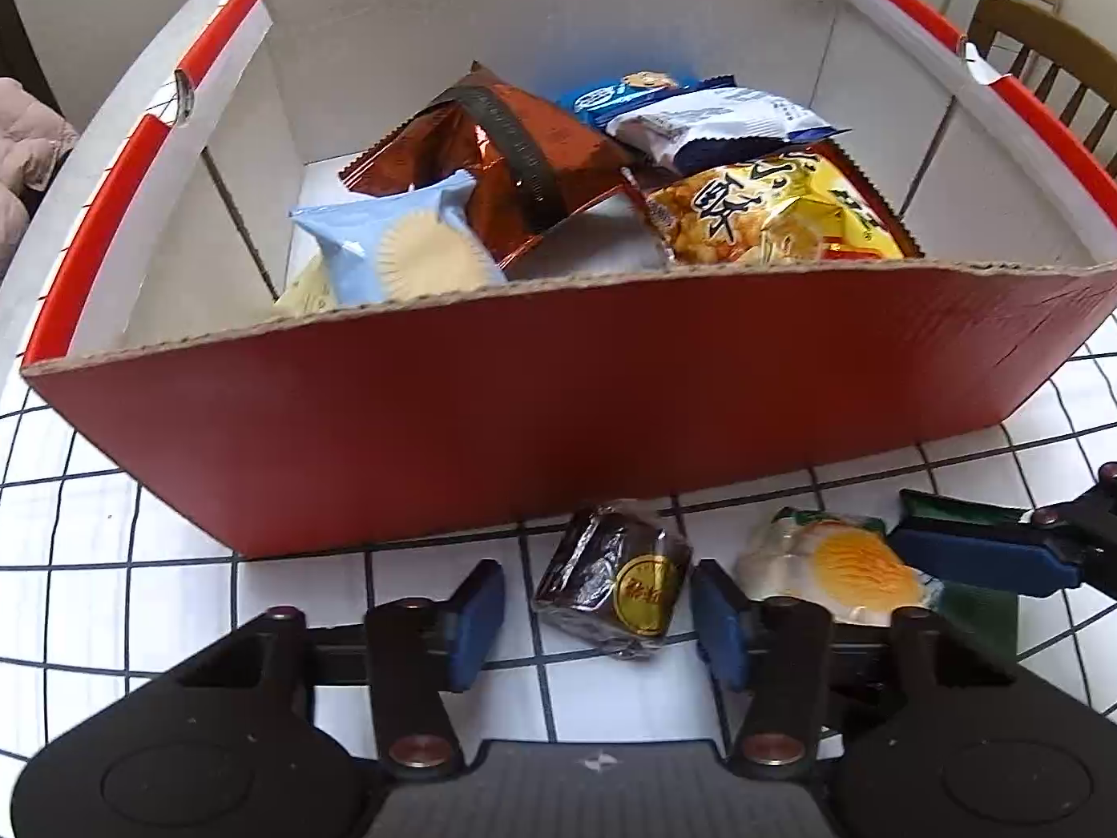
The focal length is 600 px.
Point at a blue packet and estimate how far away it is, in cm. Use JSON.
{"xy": [401, 245], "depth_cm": 15.5}
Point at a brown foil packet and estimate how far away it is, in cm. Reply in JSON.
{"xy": [610, 585], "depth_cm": 14.4}
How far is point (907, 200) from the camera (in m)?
0.226
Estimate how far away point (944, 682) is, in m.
0.077
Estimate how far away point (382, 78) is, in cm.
22.8
